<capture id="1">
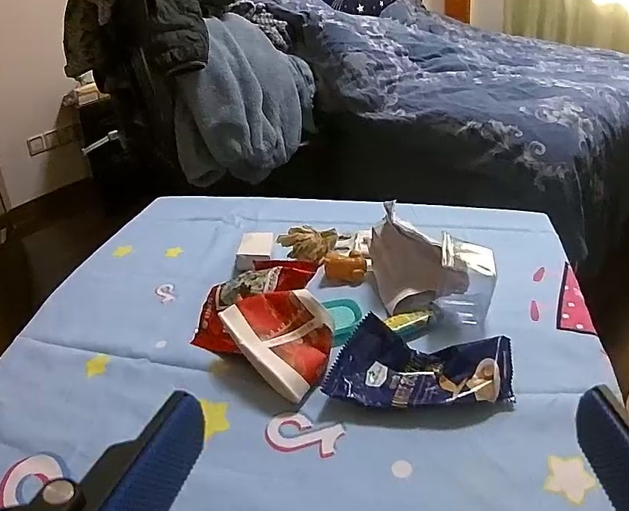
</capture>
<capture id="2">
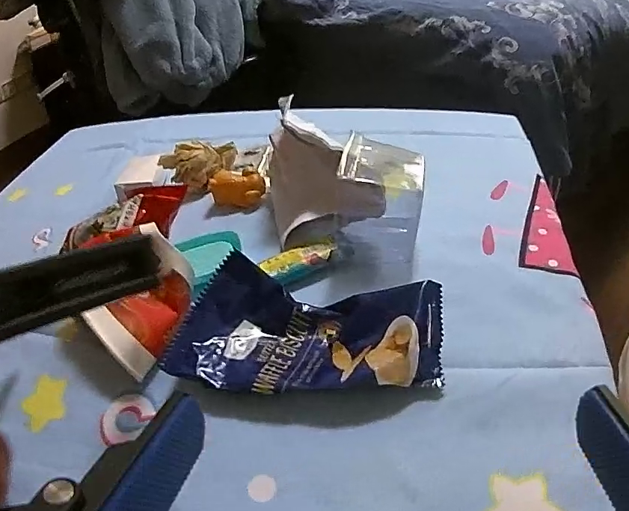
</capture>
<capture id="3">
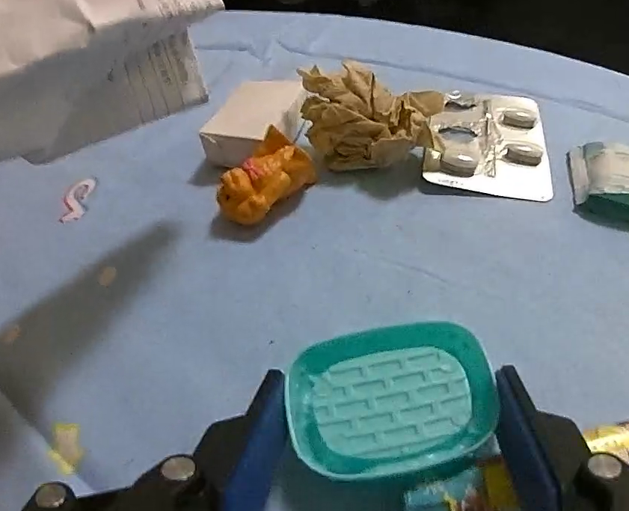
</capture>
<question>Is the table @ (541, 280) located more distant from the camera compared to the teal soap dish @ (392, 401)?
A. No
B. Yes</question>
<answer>B</answer>
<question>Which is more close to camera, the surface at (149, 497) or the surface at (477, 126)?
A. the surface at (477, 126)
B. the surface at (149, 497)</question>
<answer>B</answer>
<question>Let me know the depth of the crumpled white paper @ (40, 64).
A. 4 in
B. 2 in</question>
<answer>A</answer>
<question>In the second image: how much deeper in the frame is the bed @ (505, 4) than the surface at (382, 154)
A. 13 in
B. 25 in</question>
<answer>A</answer>
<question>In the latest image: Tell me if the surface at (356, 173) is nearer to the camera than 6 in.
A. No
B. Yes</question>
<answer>A</answer>
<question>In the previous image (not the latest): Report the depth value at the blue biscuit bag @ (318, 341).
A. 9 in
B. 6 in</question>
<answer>A</answer>
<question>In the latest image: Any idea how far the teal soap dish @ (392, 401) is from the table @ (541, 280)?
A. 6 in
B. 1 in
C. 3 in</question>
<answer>C</answer>
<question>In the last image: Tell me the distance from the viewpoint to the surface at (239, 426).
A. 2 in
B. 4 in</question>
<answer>B</answer>
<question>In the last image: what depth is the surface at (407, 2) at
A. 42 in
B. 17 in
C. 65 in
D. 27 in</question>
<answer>D</answer>
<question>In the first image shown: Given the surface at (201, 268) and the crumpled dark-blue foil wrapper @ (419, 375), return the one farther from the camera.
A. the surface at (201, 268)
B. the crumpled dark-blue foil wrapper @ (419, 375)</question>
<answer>A</answer>
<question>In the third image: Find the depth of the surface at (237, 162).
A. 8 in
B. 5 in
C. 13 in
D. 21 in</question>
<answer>A</answer>
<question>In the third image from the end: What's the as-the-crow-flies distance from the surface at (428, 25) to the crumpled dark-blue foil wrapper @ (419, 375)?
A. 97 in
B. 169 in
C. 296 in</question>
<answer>A</answer>
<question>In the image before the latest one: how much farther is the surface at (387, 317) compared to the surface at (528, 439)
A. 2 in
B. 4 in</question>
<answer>A</answer>
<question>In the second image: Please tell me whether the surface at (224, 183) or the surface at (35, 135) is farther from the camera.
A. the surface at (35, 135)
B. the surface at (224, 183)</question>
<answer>A</answer>
